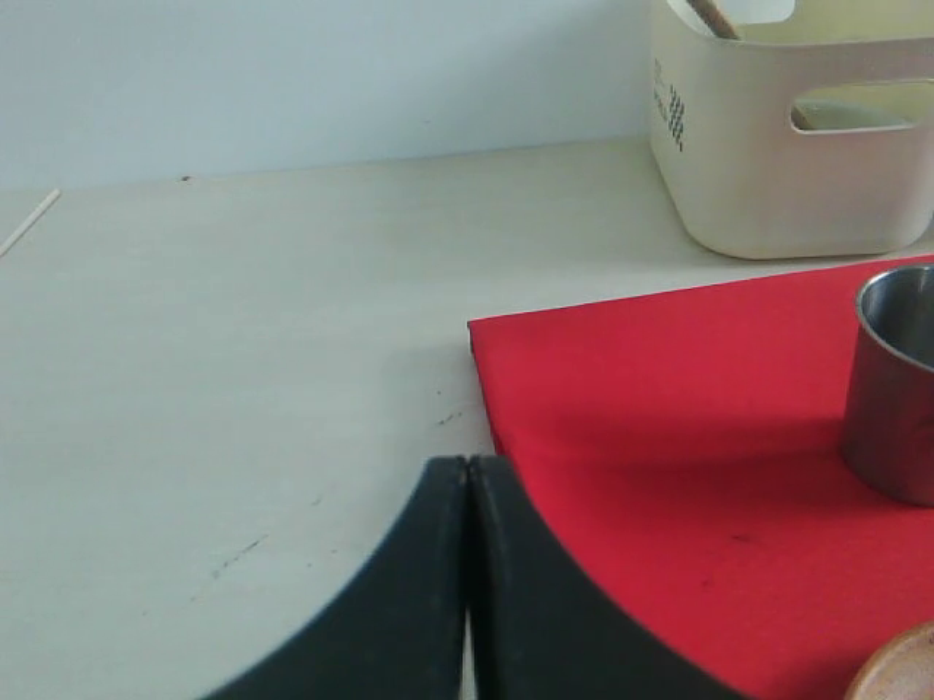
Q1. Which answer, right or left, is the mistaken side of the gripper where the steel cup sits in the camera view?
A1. Left

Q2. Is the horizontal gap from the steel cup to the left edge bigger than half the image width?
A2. Yes

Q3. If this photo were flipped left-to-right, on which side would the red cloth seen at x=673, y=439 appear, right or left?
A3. Left

